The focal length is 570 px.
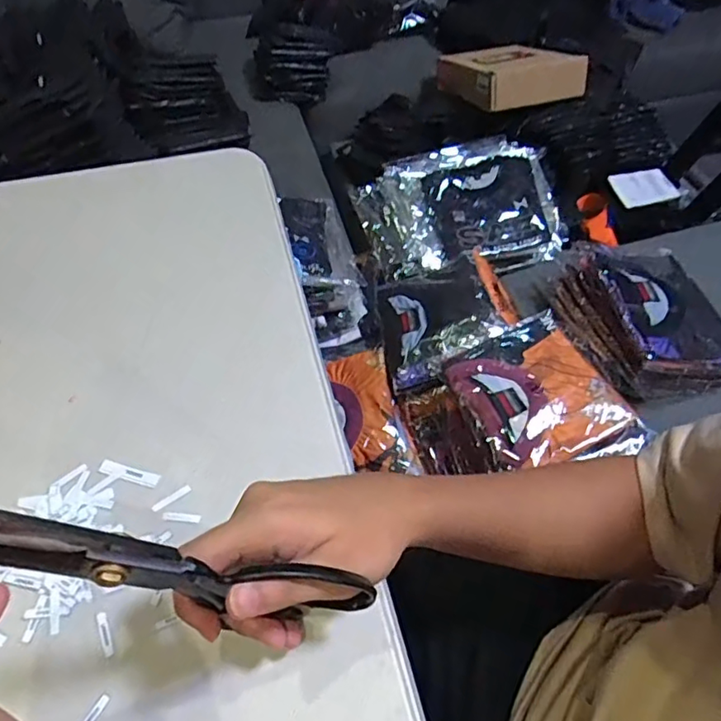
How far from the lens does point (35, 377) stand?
47.6 centimetres

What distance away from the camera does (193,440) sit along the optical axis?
433 millimetres

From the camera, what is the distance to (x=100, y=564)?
0.251 metres

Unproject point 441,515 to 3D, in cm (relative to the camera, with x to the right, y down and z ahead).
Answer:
(5.1, 9.7, 35.6)

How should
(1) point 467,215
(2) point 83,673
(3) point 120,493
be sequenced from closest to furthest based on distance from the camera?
(2) point 83,673 < (3) point 120,493 < (1) point 467,215

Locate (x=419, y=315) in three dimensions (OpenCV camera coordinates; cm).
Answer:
(8.8, -6.8, 83.8)

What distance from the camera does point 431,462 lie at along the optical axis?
2.621 ft

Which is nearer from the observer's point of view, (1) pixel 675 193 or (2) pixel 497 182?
(2) pixel 497 182

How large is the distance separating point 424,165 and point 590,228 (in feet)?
1.243

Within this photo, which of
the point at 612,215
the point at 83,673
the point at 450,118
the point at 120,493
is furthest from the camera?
the point at 450,118

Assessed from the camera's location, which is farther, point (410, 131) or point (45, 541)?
point (410, 131)

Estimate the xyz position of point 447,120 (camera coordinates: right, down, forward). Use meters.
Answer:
(0.199, -0.546, 1.273)

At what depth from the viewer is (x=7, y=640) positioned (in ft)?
1.191

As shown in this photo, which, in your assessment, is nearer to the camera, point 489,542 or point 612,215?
point 489,542

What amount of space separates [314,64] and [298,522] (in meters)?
1.220

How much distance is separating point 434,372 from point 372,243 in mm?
315

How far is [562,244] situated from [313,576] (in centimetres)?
87.8

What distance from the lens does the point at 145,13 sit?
1.390 metres

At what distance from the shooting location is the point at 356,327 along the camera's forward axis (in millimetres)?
871

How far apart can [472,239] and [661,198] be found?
0.528 metres

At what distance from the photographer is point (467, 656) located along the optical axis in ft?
1.543

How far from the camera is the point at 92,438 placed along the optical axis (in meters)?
0.436

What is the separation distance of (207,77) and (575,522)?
95.1 centimetres
